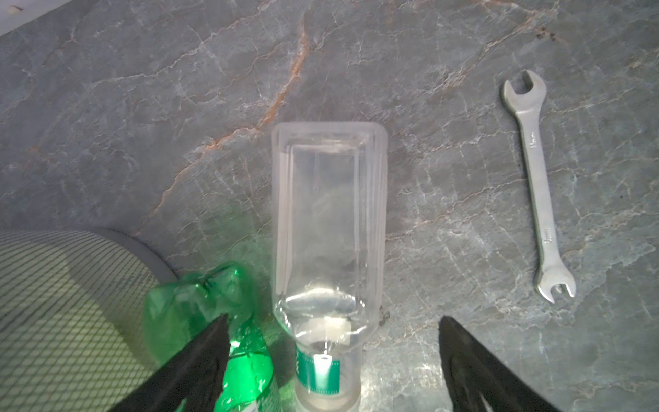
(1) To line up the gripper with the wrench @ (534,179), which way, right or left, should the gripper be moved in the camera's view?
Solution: right
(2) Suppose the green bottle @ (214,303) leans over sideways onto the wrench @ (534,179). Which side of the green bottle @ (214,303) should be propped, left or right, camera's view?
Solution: right
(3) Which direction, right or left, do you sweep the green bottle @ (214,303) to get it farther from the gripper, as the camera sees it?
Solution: left
